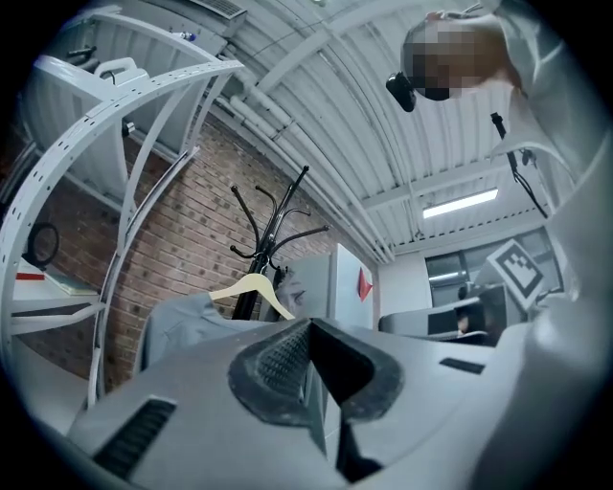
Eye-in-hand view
Q1. How far is the point at (317, 239) from me, looking through this camera? Use a full sentence.
A1. Measured from the camera, the point at (317, 239) is 1.7m away.

Q2. Which sits in front relative to the camera, the point at (421, 200) or the point at (354, 116)? Use a full sentence.
A2. Of the point at (421, 200) and the point at (354, 116), the one in front from the camera's view is the point at (354, 116).

Q3. depth of the point at (282, 310)
Use a full sentence.
A3. In this image, the depth of the point at (282, 310) is roughly 0.4m.

Q4. Relative to the point at (329, 167), how far back does the point at (410, 306) sit? Use a full sentence.
A4. The depth of the point at (410, 306) exceeds that of the point at (329, 167) by 1.4m.

Q5. Compute the norm of the vector from the point at (410, 306) to the point at (282, 310). Use a full sentence.
A5. distance from the point at (410, 306) to the point at (282, 310) is roughly 3.5m

Q6. Please tell me the depth of the point at (389, 286) as seen from the camera. Use a full sentence.
A6. Looking through the camera, the point at (389, 286) is about 3.2m away.

Q7. Say how far the point at (329, 167) is from the point at (389, 286). Use a full sentence.
A7. The segment joining the point at (329, 167) and the point at (389, 286) has a length of 3.1m.

